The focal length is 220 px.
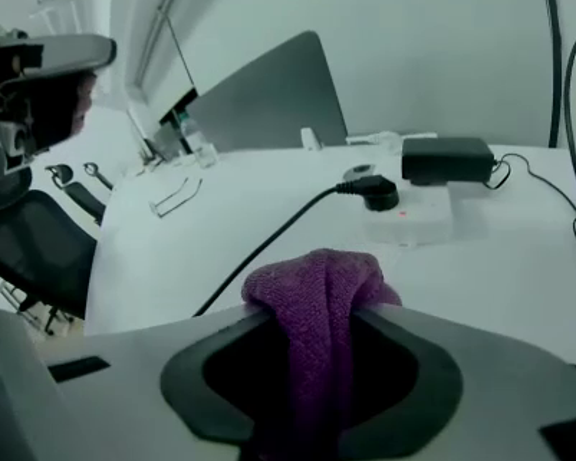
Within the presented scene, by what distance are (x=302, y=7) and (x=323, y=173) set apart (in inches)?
23.48

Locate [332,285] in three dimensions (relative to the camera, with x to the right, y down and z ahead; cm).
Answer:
(2.0, 2.5, 9.8)

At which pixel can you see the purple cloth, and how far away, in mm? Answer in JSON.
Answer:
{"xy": [310, 282], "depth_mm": 97}

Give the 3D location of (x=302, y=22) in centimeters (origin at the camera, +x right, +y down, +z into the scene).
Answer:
(2.7, -66.6, 50.2)

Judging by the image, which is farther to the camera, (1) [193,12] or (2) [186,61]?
(2) [186,61]

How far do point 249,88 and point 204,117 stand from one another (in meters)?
0.37

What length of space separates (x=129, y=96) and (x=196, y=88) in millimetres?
1803

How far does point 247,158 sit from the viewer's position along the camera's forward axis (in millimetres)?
655

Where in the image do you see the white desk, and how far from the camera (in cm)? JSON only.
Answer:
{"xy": [208, 230], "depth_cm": 37.7}

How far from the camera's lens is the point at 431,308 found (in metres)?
0.14

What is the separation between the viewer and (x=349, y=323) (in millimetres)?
94

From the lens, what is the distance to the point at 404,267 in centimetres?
17.6

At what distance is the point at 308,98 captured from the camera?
40.5 centimetres

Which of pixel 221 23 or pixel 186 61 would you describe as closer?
pixel 221 23

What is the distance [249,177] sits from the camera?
51.2cm

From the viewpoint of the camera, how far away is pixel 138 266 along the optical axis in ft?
1.24

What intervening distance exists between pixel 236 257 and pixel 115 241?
0.48 metres

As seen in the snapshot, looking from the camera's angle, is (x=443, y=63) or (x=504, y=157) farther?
(x=443, y=63)

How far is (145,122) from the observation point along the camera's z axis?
2.35 m
